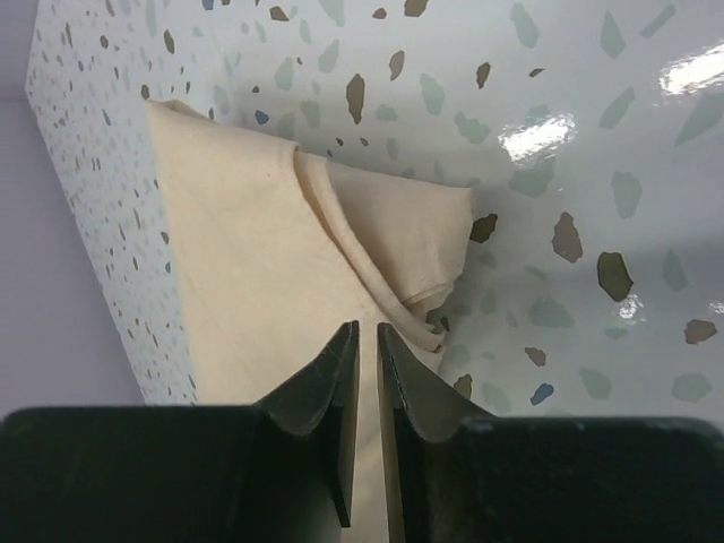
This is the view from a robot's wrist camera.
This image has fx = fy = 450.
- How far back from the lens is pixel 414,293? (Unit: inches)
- 7.1 in
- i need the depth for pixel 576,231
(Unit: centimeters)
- 18.0 cm
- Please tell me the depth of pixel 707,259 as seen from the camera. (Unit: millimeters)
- 152 mm
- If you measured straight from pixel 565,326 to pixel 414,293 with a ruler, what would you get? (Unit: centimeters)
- 7.1 cm
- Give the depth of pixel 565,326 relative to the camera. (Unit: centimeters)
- 19.5 cm
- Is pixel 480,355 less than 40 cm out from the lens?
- yes
